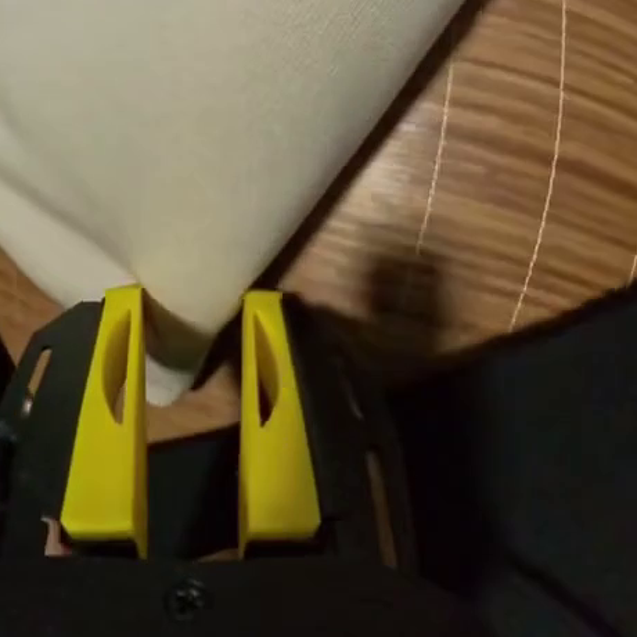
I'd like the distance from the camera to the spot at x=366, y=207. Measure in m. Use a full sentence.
The spot at x=366, y=207 lies at roughly 0.17 m from the camera.
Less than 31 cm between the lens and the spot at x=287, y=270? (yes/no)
Yes.
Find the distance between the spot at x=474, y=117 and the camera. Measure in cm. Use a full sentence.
In camera coordinates, the spot at x=474, y=117 has a depth of 15 cm.
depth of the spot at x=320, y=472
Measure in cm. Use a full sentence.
The depth of the spot at x=320, y=472 is 7 cm.
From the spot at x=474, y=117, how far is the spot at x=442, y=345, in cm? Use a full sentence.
Measured in 3D, the distance from the spot at x=474, y=117 to the spot at x=442, y=345 is 10 cm.
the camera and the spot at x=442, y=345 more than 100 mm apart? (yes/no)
Yes.
